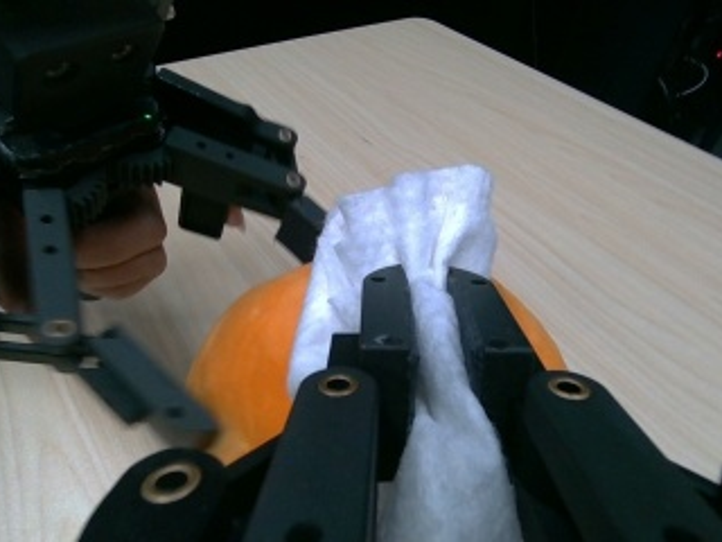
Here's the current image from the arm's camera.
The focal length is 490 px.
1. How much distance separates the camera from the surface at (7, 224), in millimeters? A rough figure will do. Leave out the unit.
153
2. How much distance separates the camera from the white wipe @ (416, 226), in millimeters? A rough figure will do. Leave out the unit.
123
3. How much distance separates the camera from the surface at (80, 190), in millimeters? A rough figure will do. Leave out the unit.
149
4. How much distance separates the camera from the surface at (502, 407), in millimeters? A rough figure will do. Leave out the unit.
75
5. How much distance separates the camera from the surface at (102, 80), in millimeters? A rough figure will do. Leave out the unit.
139
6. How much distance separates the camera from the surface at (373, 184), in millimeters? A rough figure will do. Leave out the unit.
370
